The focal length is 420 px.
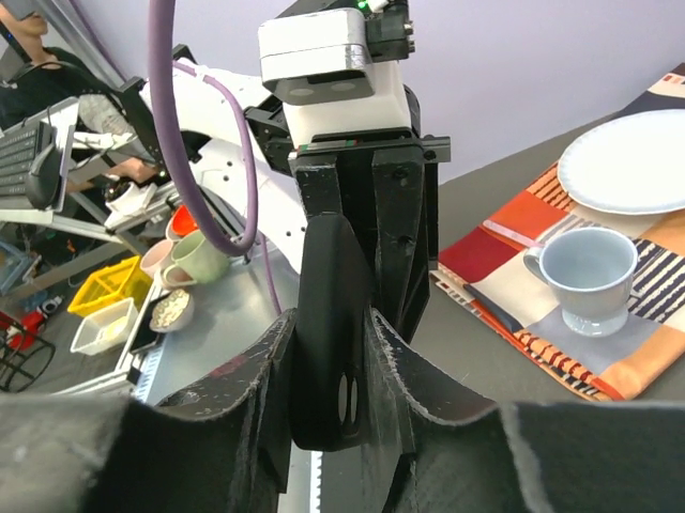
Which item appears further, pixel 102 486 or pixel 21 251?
pixel 21 251

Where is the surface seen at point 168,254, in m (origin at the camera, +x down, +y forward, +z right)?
(-0.011, 0.899, -0.374)

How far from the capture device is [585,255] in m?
0.450

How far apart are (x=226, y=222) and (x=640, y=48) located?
0.794 meters

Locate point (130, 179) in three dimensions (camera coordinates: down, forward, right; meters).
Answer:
(-0.274, 1.409, -0.718)

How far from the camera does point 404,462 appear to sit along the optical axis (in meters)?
0.065

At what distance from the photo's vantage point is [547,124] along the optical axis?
75.1 cm

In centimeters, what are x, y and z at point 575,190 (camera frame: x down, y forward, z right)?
(-9.4, 56.1, 31.4)

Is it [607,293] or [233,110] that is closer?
[233,110]

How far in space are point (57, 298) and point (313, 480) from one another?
11.299 feet

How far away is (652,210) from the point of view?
48.6 centimetres

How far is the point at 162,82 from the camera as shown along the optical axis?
0.134 m

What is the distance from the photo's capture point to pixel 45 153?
2.070ft

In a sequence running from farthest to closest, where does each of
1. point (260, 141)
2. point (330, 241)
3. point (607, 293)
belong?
point (607, 293), point (260, 141), point (330, 241)

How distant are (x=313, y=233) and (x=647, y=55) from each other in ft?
2.665

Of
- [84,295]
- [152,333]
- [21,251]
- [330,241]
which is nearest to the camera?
[330,241]

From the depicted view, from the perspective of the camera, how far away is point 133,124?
464 millimetres

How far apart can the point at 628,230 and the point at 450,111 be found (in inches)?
13.93

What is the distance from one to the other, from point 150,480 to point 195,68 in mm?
445

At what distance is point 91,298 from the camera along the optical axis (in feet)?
8.213

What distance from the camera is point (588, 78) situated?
2.300 ft

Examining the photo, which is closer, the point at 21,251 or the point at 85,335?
the point at 85,335

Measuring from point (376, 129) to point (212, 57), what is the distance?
55.8 cm
